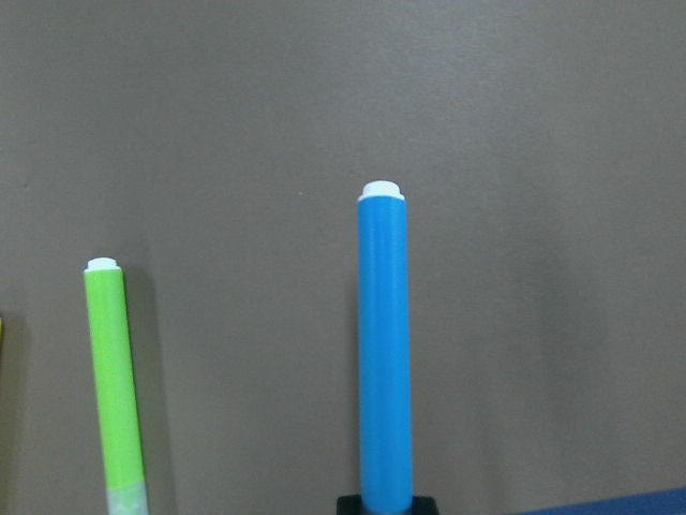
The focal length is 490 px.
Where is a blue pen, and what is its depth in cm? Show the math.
Pixel: (382, 227)
Edges: (359, 348), (408, 347)
Span in the image = √((408 − 359)² + (348 − 347)²) = 49 px
Physical span ≈ 1.5 cm
Depth = focal length × physical span ÷ span in the image = 490 × 1.5 ÷ 49 = 15.0 cm
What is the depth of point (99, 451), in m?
0.218
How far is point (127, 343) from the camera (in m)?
0.214
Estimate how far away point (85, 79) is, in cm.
23.5
